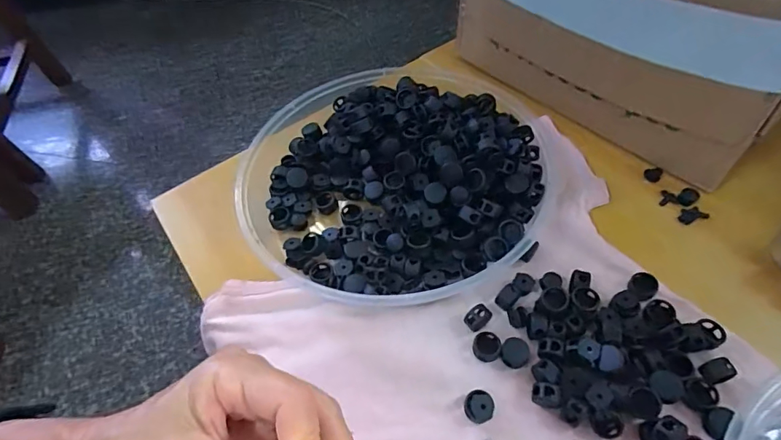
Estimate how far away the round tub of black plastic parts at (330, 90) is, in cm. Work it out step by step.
Edge pixels: (233, 186), (553, 186)
Real size ~ 24.8 cm
Size in pixels = 553 - 233 = 320 px
Focal length ~ 460 px
Distance from the camera = focal length * real size / size in pixels = 460 * 24.8 / 320 = 35.6 cm
